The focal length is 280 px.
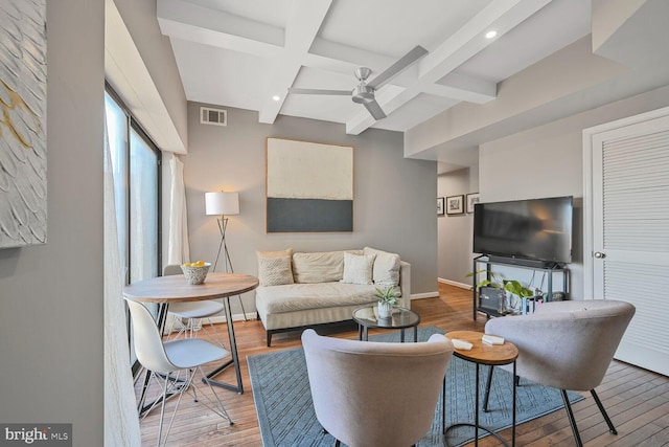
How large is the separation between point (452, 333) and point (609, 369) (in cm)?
200

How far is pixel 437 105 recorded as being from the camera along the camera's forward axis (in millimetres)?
3797

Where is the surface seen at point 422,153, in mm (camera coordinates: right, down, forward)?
(1461, -1159, 4656)

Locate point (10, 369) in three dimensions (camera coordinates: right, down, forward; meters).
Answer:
(-0.69, 0.31, 0.60)

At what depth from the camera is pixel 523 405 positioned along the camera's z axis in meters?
2.06

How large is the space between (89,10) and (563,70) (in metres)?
3.45

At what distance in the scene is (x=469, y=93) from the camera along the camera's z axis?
3053 millimetres

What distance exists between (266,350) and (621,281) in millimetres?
3596

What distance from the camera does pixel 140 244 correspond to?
107 inches

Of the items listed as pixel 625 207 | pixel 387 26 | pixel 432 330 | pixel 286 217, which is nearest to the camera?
pixel 387 26

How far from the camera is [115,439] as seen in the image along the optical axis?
3.60 feet

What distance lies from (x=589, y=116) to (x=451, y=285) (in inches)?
164

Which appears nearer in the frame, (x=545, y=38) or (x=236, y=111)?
(x=545, y=38)

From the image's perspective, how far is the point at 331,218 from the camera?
4.44 meters

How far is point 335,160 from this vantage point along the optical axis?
4441mm

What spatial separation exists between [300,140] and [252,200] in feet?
3.80

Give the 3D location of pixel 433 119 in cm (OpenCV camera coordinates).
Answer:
(148, -155, 422)

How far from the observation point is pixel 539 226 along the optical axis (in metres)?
3.24

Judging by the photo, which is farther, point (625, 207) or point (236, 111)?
point (236, 111)

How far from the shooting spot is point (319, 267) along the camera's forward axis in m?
4.04

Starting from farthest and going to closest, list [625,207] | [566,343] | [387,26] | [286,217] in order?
[286,217] > [625,207] > [387,26] > [566,343]

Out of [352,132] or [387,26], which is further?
[352,132]

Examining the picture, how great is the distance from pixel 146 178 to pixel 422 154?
13.0 feet
